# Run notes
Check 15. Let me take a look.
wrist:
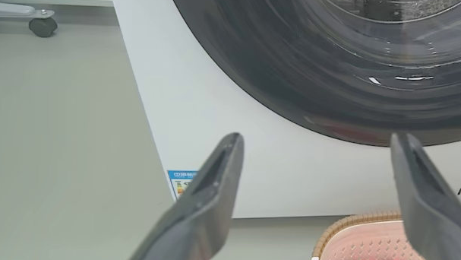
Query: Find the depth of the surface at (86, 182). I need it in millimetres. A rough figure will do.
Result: Approximately 709 mm.
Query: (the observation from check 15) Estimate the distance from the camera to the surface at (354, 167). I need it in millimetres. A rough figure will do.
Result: Approximately 495 mm.
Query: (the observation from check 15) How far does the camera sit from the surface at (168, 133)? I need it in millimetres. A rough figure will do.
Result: Approximately 488 mm.
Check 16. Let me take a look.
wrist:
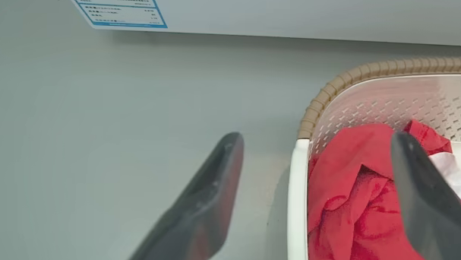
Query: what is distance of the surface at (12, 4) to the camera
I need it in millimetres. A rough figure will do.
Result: Approximately 418 mm.
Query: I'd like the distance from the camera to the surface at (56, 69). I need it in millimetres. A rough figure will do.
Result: Approximately 399 mm.
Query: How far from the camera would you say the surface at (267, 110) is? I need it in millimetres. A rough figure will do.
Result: Approximately 383 mm.
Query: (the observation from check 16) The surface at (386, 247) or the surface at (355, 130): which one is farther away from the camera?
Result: The surface at (355, 130).
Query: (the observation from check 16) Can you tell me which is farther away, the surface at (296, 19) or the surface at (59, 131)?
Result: The surface at (59, 131).
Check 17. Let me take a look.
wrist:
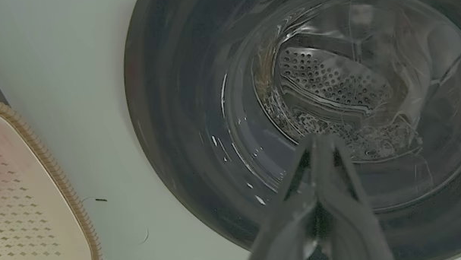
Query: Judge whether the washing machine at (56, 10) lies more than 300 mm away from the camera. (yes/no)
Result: Yes.
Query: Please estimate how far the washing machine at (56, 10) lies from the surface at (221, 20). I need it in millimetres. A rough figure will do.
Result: Approximately 178 mm.
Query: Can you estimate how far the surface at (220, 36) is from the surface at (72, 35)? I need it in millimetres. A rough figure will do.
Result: Approximately 165 mm.
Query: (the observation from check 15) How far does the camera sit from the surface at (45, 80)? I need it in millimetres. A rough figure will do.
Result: Approximately 943 mm.
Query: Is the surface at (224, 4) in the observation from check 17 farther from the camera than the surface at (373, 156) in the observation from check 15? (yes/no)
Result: No.
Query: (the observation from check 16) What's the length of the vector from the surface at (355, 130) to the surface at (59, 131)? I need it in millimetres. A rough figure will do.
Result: Approximately 271 mm.
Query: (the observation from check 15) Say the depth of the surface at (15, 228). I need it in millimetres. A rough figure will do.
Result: Approximately 651 mm.
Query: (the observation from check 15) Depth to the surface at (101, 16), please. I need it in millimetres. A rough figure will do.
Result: Approximately 1169 mm.
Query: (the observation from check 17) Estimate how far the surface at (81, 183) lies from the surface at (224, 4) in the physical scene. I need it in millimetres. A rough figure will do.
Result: Approximately 348 mm.
